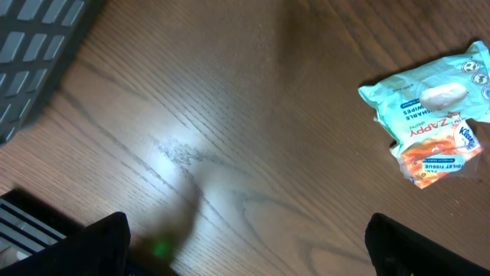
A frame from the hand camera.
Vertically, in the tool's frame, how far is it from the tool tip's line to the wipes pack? Moving 0.3 centimetres up aligns it.
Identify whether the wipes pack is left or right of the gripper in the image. Going by the photo, right.
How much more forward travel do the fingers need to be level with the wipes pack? Close to 16.7 centimetres.
